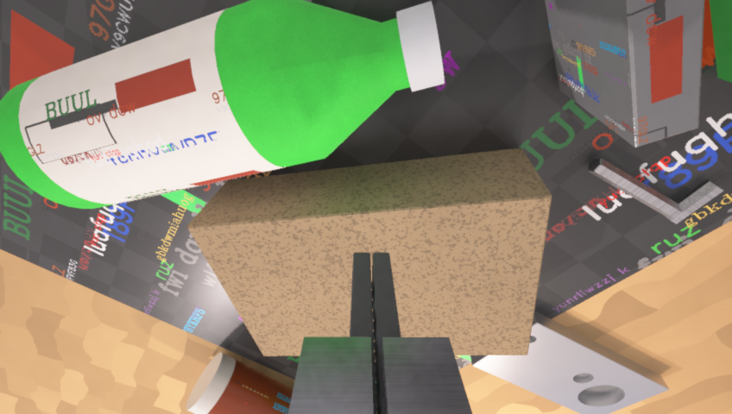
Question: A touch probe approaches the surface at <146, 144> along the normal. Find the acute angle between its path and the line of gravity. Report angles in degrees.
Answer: 2

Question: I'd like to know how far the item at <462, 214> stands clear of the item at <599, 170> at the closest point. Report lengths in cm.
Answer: 3.5

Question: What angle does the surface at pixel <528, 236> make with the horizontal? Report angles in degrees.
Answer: 0

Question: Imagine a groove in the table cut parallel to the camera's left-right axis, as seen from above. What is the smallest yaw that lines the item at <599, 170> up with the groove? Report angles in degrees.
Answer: 27

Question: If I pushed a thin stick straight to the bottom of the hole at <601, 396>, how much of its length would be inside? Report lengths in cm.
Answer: 0.9

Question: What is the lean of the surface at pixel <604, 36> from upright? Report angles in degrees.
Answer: 0

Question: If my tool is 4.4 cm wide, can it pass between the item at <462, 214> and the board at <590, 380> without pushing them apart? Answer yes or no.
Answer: no

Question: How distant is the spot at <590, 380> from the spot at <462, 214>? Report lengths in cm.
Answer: 24.1

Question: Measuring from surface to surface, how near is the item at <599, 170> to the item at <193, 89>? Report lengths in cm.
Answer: 10.5

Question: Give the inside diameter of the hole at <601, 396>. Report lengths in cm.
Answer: 3.7

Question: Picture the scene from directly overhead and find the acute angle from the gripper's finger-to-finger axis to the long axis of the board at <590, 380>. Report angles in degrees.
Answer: 28

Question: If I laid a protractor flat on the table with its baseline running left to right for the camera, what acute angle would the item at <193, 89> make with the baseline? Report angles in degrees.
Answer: 16

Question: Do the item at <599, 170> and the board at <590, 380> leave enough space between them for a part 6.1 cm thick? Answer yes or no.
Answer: yes

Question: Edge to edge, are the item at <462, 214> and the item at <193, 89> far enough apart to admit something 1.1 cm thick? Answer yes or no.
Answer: yes

